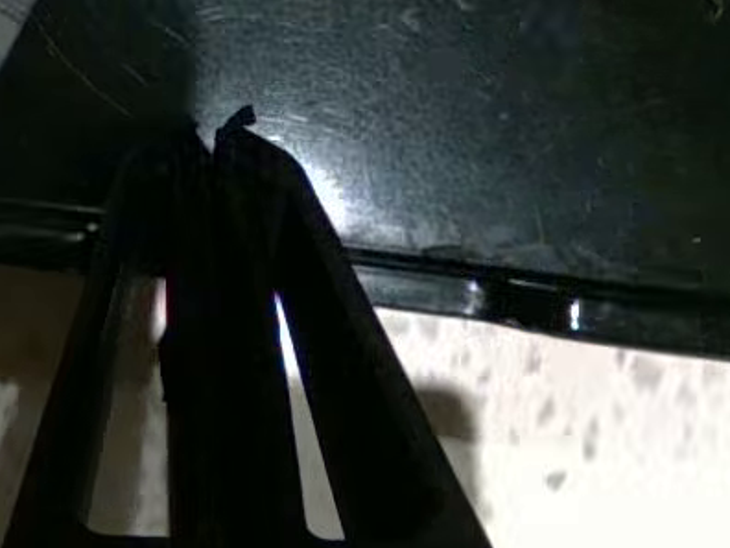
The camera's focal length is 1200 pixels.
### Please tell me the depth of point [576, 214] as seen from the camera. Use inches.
6.7

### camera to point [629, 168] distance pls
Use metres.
0.172

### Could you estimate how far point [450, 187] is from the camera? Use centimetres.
16.7

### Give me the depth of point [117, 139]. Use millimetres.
158

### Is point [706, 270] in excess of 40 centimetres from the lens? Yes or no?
No.

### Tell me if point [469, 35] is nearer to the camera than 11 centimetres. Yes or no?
No.

